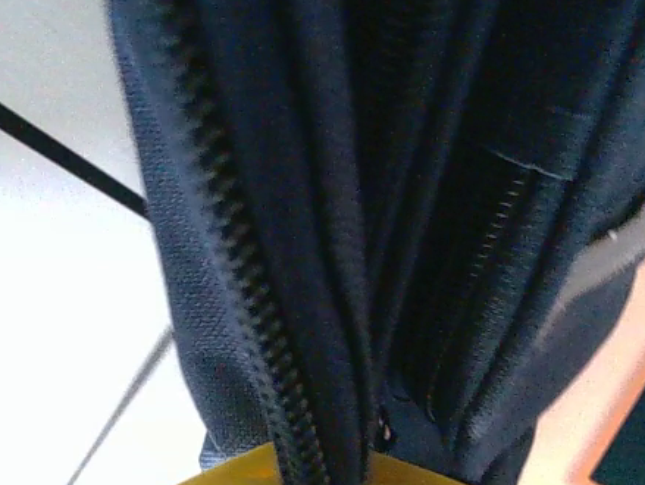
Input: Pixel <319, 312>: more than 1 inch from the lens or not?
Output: yes
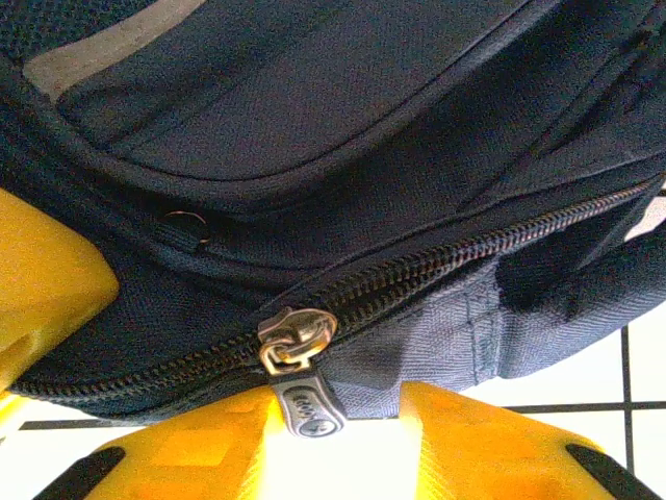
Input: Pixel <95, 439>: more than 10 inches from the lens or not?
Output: no
